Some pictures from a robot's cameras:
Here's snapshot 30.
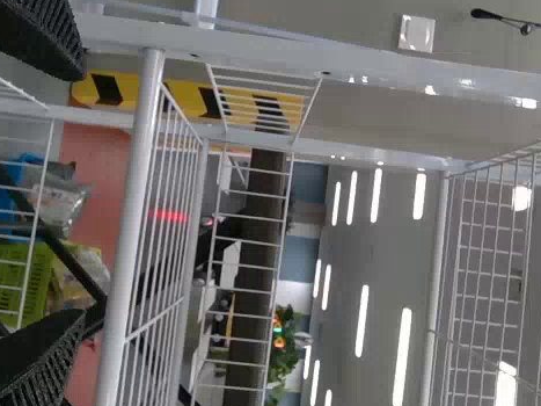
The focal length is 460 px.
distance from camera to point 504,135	1.5m
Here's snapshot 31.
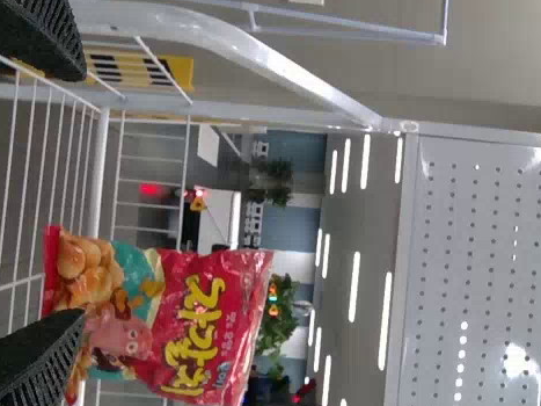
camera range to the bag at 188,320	0.4m
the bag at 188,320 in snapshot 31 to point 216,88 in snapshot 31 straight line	1.2m
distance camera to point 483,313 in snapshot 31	0.5m
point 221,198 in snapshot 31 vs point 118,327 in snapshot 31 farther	point 221,198 in snapshot 31
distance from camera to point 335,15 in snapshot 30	1.6m
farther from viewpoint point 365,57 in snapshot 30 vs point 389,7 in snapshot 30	point 389,7 in snapshot 30
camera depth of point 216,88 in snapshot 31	1.6m
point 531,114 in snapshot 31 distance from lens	1.6m
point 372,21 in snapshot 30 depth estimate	1.6m
